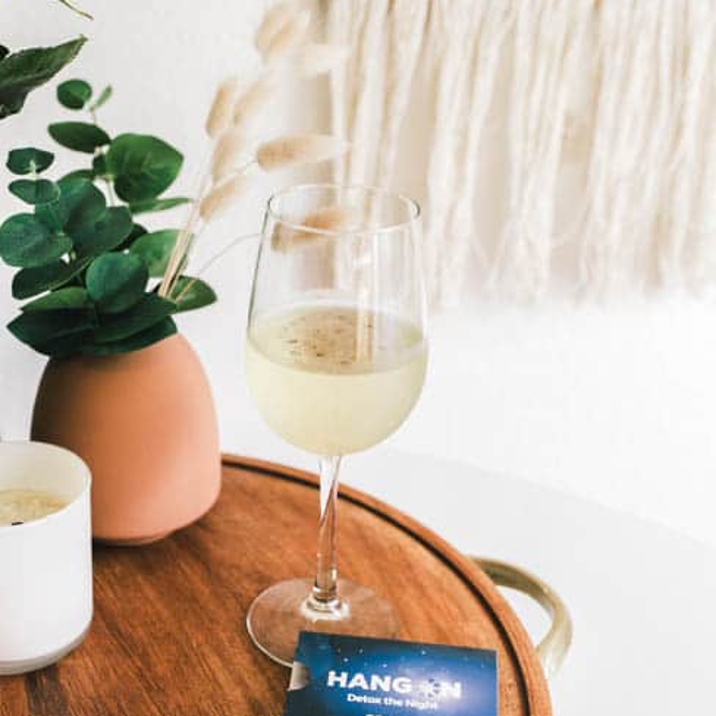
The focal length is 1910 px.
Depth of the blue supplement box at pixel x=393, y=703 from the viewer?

816 mm.

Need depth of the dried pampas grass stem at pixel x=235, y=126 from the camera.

895 mm.

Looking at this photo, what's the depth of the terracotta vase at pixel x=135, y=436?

913 mm.

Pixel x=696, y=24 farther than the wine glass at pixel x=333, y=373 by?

313 mm.

